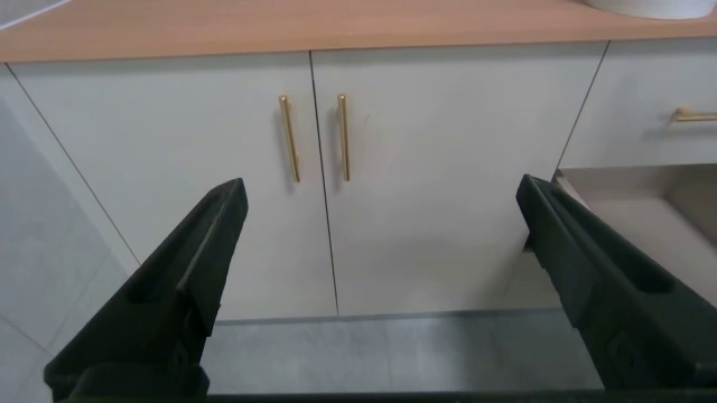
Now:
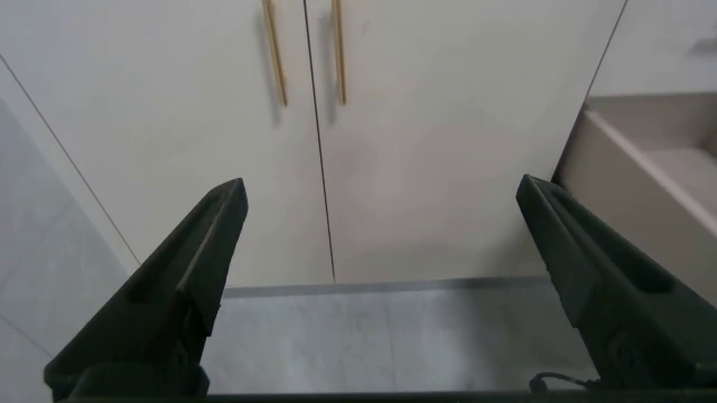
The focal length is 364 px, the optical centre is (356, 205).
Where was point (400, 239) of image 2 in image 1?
[397, 278]
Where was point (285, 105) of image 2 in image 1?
[297, 180]
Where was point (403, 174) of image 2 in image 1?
[399, 228]
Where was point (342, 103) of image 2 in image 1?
[346, 179]
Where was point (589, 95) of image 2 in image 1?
[560, 166]
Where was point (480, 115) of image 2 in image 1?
[465, 183]
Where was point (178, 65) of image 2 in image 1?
[206, 148]
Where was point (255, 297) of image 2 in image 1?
[265, 323]
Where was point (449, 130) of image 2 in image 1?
[439, 194]
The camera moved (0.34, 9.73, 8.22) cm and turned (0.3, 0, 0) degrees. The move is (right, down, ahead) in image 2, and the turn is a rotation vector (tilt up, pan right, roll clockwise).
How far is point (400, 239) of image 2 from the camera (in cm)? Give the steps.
Same point in image 1: (397, 278)
Lens distortion: small
Without the rotation = (397, 278) rotated by (-0.3, 0, 0) degrees = (397, 280)
Shift in y = 280 - 239 = 41 px
Pixels from centre = 280 - 205 = 75 px
Depth = (focal length * move down - pixels from centre * move ahead) / shift = (364 * 9.73 - 75 * 8.22) / 41 = (3541.72 - 616.5) / 41 = 2925.22 / 41 = 71.3 cm
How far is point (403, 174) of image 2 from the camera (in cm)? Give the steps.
Same point in image 1: (399, 228)
Lens distortion: small
Without the rotation = (399, 228) rotated by (-0.3, 0, 0) degrees = (399, 230)
Shift in y = 230 - 174 = 56 px
Pixels from centre = 230 - 205 = 25 px
Depth = (focal length * move down - pixels from centre * move ahead) / shift = (364 * 9.73 - 25 * 8.22) / 56 = (3541.72 - 205.5) / 56 = 3336.22 / 56 = 59.6 cm
